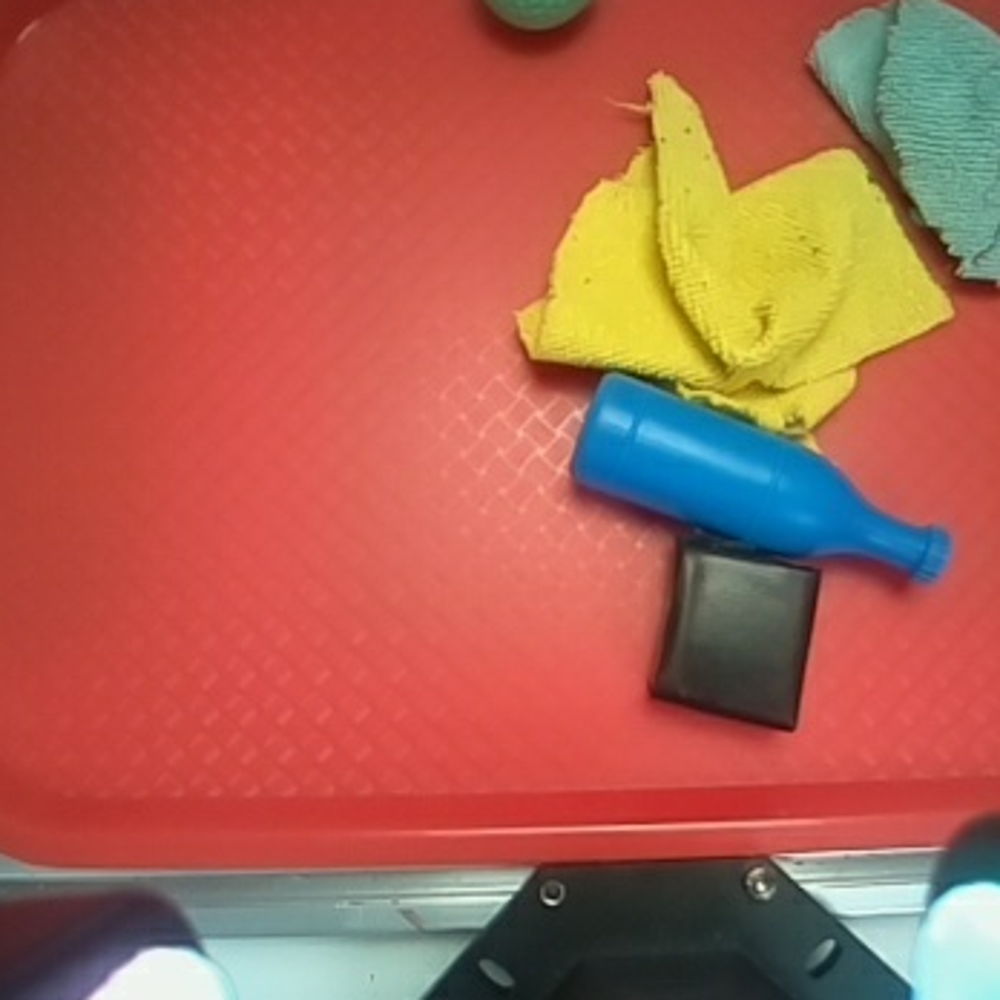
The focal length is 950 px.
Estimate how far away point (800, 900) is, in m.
0.27
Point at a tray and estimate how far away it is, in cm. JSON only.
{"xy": [285, 489], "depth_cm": 28.8}
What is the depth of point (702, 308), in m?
0.27
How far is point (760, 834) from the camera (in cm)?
27.4
